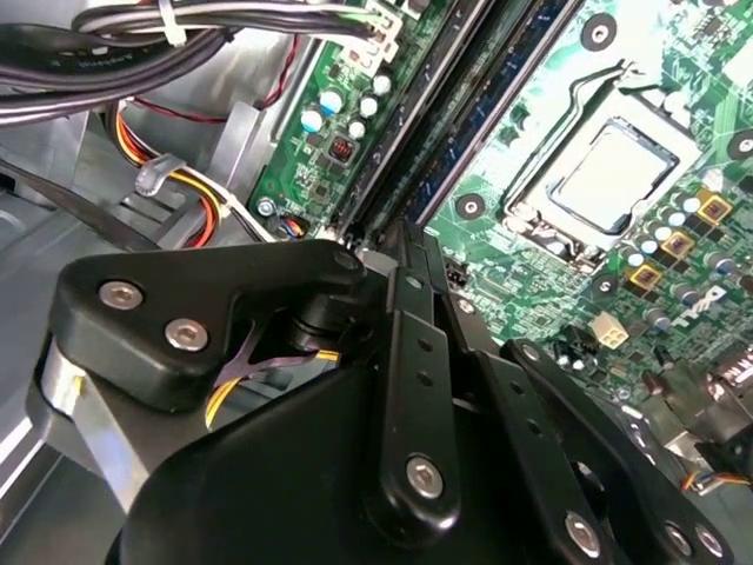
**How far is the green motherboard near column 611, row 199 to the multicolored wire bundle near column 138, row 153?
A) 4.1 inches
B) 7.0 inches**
B) 7.0 inches

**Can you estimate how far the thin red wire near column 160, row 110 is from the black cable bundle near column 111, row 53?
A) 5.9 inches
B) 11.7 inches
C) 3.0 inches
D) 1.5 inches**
C) 3.0 inches

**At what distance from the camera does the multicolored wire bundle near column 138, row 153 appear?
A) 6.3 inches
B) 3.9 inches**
A) 6.3 inches

